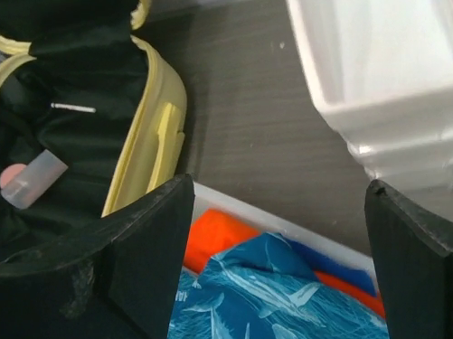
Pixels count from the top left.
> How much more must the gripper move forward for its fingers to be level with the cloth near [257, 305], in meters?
0.019 m.
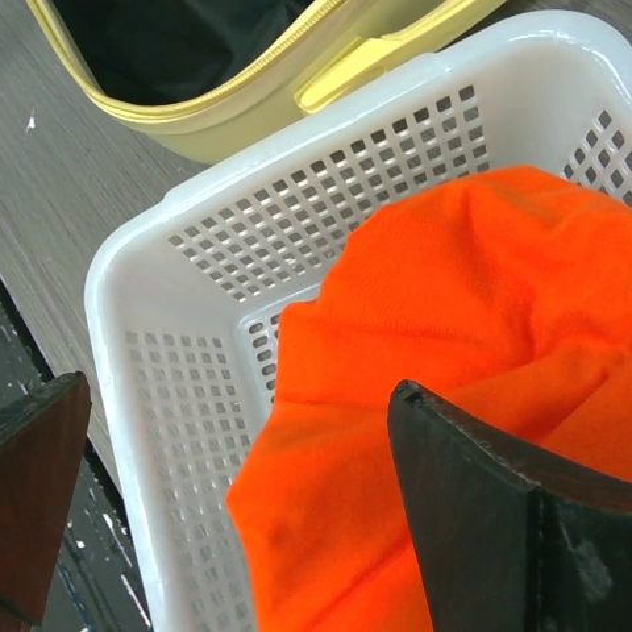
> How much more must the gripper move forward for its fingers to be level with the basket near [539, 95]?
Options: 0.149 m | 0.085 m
0.149 m
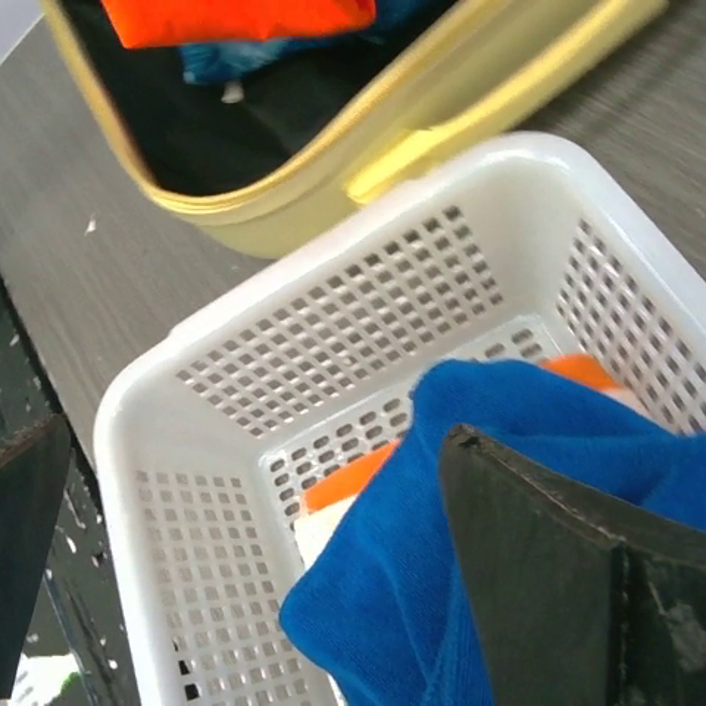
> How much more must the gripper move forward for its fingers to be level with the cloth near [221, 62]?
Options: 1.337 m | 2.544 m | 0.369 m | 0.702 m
0.369 m
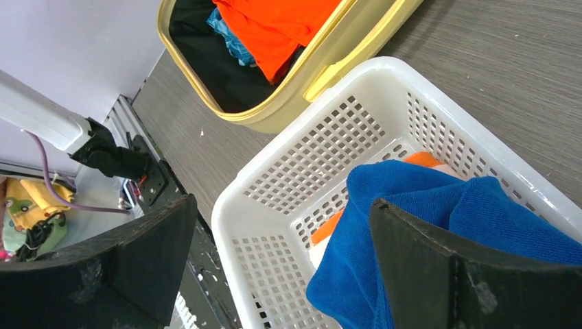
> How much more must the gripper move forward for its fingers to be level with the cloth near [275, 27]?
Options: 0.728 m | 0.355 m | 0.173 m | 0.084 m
0.355 m
